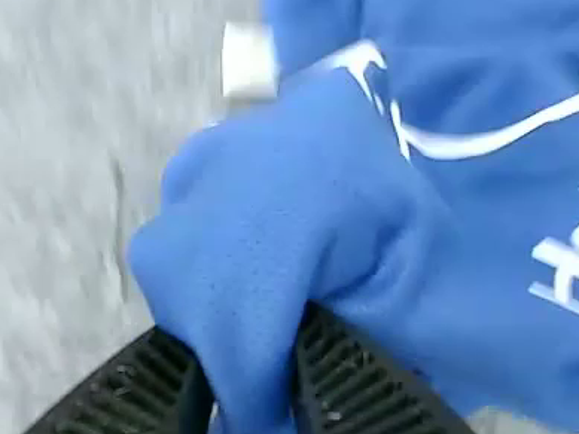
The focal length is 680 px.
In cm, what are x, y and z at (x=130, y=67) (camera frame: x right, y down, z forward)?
(-4.9, -4.6, 20.5)

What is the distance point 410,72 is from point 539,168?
4.4 centimetres

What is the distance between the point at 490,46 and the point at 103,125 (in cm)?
11.7

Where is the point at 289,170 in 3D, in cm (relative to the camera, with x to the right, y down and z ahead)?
(0.0, -0.9, 12.9)

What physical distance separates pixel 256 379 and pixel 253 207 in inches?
1.21

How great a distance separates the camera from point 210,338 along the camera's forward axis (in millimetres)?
116

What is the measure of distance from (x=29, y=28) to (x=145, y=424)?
146mm

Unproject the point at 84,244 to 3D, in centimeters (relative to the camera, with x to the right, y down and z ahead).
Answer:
(-6.3, 0.8, 20.7)

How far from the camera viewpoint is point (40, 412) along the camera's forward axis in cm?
20.8

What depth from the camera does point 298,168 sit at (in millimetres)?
130

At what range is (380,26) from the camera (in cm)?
19.1

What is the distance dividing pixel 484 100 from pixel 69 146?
4.85 inches

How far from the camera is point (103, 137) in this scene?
206 mm

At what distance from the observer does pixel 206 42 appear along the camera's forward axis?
0.209 m

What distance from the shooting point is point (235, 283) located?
0.120 m

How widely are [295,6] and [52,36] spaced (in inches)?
2.89

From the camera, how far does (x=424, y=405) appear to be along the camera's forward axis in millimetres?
97

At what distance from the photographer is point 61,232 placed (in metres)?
0.205

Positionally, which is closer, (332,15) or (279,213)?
(279,213)

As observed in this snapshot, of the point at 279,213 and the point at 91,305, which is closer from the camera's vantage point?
the point at 279,213
